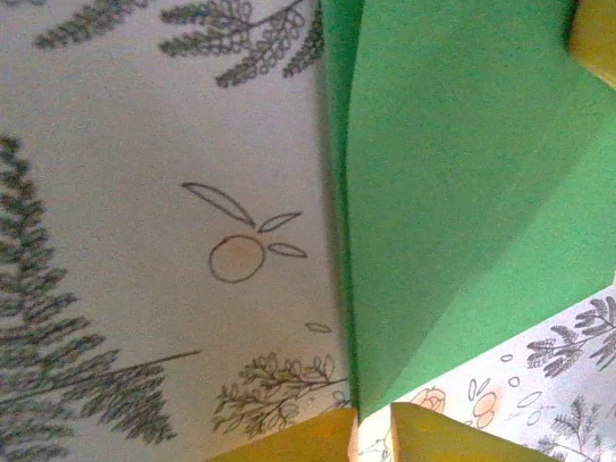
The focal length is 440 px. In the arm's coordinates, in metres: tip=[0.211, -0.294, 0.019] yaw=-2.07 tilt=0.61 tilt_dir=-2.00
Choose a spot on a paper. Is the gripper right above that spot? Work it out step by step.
Paper: pixel (477, 195)
Spot straight below the gripper: (364, 414)
Gap right in the picture ≈ 0.027 m
Gap up in the picture ≈ 0.046 m
Picture right, in the arm's axes = (cos(yaw), sin(yaw)) = (cos(-2.07), sin(-2.07)) = (-0.479, -0.878)
Picture up, in the arm's axes = (-sin(yaw), cos(yaw)) = (0.878, -0.479)
Move = gap right × picture right + gap up × picture up = 0.027 × (-0.479, -0.878) + 0.046 × (0.878, -0.479) = (0.027, -0.046) m
Goal = tip + move = (0.211, -0.294) + (0.027, -0.046) = (0.238, -0.340) m
Length of the move = √(0.027² + (-0.046)²) = 0.053 m
Lined up (within 0.02 m)? 0.053 ≥ 0.02, so no
